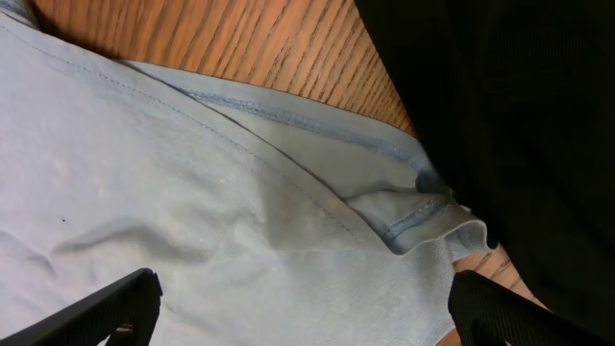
In camera coordinates, the black cloth at 500,114 has a depth of 128 millimeters.
The camera sees pixel 57,57 at a depth of 163 millimeters.
Seen from the camera, pixel 79,292 lies at a depth of 216 millimeters.
Pixel 478,60 sits 123 millimeters from the camera.
Pixel 456,279 appears at a camera distance of 93 millimeters.
The depth of pixel 128,46 is 157 millimeters.
